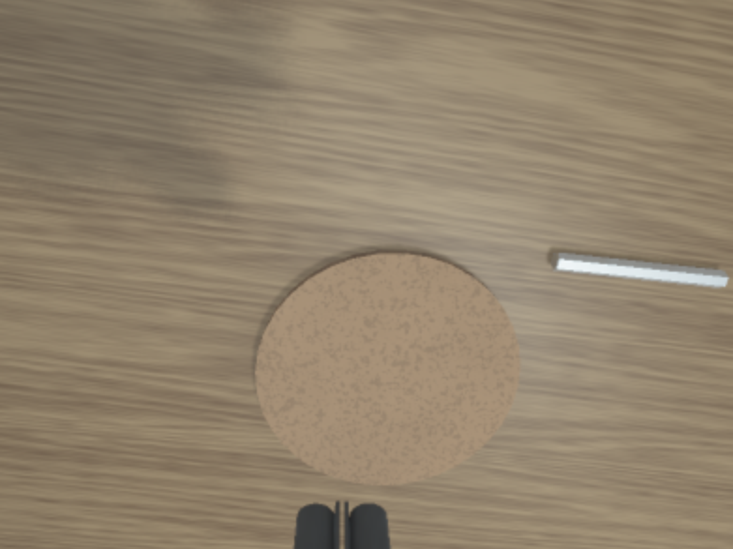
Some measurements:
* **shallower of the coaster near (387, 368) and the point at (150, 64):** The point at (150, 64).
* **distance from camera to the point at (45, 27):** 14.5 centimetres.
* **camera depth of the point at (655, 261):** 18.1 centimetres.
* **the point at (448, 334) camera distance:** 18.1 centimetres.
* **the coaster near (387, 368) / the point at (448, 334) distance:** 2.5 centimetres.
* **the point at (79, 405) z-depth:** 18.6 centimetres.
